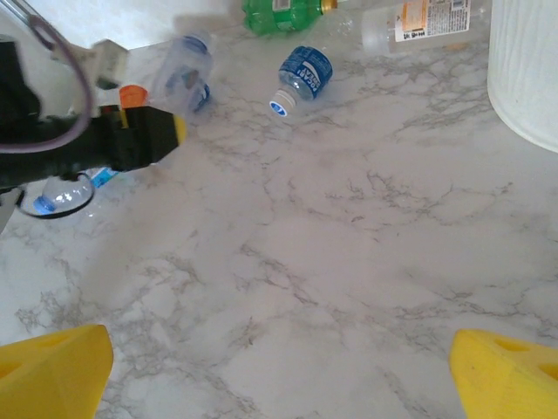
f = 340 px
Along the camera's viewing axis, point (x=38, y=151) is 12 inches out.
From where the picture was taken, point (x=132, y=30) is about 29 inches away.
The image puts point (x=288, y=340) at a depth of 14 inches.
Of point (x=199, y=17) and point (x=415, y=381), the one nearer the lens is point (x=415, y=381).
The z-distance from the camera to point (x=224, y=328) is 16 inches.
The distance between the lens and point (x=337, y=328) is 14 inches.
